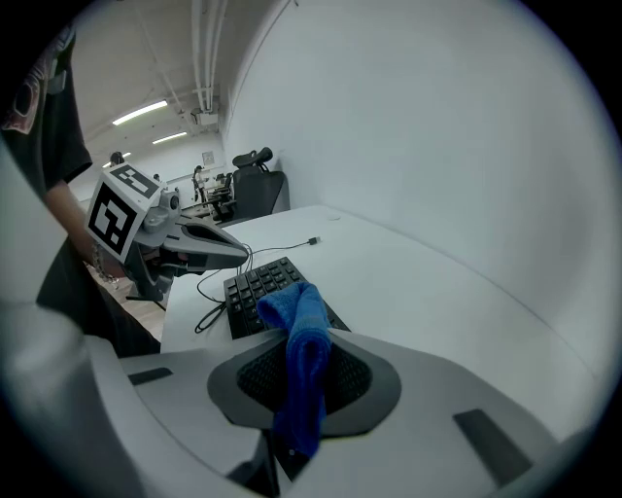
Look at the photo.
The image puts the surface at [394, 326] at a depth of 16.7 centimeters.
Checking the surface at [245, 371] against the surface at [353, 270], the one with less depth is the surface at [245, 371].
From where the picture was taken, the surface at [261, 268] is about 24.6 centimeters away.
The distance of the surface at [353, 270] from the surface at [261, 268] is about 16.6 centimeters.
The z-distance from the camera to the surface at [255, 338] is 8.2 centimeters.
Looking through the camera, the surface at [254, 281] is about 22.3 centimeters away.
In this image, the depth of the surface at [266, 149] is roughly 80.9 centimeters.
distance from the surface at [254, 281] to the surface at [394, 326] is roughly 21.5 centimeters
